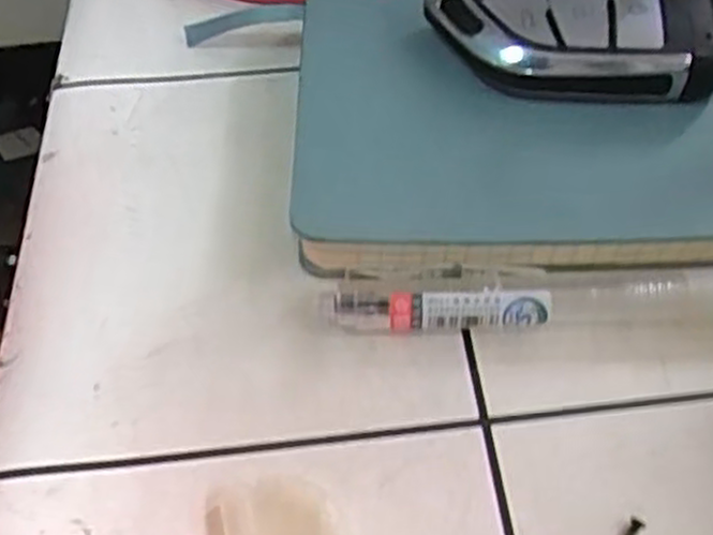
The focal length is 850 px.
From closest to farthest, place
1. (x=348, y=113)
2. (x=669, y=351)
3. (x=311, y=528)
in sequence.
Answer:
(x=311, y=528)
(x=669, y=351)
(x=348, y=113)

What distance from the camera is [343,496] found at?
167mm

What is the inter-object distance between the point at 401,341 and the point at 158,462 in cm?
5.6

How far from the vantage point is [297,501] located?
167mm

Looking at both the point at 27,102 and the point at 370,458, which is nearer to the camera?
the point at 370,458

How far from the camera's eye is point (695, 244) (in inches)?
7.33

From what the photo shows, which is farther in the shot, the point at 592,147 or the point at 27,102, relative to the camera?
the point at 27,102

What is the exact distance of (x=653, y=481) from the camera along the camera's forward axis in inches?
6.54

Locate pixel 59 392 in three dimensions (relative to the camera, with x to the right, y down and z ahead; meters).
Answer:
(-0.063, 0.027, 0.185)

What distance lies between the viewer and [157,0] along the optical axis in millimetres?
270

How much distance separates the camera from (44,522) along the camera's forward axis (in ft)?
0.545

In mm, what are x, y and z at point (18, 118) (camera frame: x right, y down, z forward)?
(-377, -167, 964)

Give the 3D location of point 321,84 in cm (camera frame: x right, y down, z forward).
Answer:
(-1.0, -5.2, 23.9)

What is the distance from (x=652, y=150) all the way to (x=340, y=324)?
0.086 m

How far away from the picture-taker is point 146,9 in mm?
267

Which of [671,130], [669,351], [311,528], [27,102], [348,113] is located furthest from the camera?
[27,102]

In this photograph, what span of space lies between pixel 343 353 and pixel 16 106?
87.7 centimetres

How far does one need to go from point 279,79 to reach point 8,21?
46.2cm

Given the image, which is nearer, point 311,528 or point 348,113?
point 311,528

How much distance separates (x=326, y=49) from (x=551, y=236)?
92mm

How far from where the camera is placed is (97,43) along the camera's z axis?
0.840ft

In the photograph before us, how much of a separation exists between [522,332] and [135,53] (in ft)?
0.476

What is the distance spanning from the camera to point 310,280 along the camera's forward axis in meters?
0.199
